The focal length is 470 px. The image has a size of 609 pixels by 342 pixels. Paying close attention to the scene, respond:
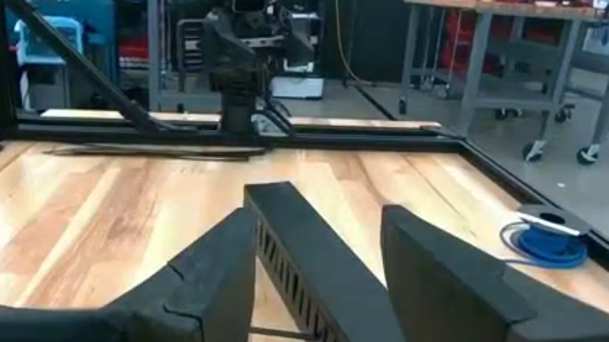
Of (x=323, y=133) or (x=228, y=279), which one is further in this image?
(x=323, y=133)

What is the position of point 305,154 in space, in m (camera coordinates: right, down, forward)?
(0.001, -0.027, 0.736)

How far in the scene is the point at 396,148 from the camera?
2.560 ft

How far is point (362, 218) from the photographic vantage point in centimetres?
55.5

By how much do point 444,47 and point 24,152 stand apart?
4.137 metres

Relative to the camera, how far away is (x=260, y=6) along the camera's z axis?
0.572 meters

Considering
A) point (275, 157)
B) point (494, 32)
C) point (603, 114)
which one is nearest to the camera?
point (275, 157)

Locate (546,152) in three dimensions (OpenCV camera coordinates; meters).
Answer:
(1.617, -0.128, 3.266)

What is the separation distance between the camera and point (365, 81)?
4.383 m

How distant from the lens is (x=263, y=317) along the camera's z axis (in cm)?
37.2

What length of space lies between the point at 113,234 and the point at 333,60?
3969 mm

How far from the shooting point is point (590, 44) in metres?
3.343

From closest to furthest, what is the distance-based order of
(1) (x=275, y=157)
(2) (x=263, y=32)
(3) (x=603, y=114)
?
(2) (x=263, y=32), (1) (x=275, y=157), (3) (x=603, y=114)

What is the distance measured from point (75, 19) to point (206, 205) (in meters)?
2.508

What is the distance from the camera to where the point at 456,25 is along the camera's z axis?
4.057m

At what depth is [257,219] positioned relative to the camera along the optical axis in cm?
43.8

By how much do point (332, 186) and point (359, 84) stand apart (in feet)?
12.444

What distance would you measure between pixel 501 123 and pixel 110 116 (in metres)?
3.524

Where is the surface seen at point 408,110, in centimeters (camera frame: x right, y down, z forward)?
(81.5, -48.6, 379.1)

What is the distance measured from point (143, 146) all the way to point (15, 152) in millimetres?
178

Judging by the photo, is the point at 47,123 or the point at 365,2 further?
the point at 365,2

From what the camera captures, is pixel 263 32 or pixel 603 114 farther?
pixel 603 114

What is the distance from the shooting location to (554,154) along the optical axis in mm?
3248
